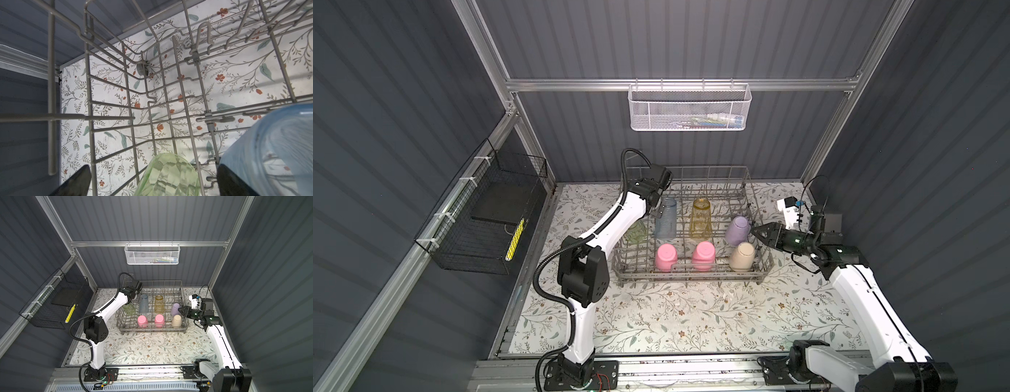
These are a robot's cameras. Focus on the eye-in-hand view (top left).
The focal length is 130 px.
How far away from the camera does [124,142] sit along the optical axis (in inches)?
11.91

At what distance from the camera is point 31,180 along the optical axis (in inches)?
14.30

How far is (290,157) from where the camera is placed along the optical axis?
0.219 ft

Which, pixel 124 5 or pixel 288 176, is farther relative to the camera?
pixel 124 5

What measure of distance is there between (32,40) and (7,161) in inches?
12.37

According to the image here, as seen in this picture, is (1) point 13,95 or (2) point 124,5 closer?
(2) point 124,5

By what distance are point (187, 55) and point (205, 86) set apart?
2.85 inches

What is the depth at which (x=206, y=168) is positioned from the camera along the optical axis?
0.756 ft

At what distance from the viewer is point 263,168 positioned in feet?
0.227

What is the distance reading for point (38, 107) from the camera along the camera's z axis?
42.0cm

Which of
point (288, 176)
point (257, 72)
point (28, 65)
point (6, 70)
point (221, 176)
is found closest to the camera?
point (288, 176)

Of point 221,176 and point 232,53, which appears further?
point 232,53

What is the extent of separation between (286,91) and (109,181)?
38.8 cm

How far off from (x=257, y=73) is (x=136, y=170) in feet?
0.826

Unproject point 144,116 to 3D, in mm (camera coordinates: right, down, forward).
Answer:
(-28, 41, 293)

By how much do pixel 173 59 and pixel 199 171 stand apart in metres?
0.206

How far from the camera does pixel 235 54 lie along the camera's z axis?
0.785 feet

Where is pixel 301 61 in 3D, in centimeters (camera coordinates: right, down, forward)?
(22.6, -5.2, 20.4)

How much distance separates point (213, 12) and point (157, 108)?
0.720 ft

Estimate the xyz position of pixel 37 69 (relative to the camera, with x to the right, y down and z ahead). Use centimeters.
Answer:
(-40.7, -9.1, 42.6)

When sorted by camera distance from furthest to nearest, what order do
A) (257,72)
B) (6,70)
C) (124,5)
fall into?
(6,70) → (124,5) → (257,72)

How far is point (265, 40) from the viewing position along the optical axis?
0.729 feet

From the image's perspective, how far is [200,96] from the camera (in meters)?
0.236
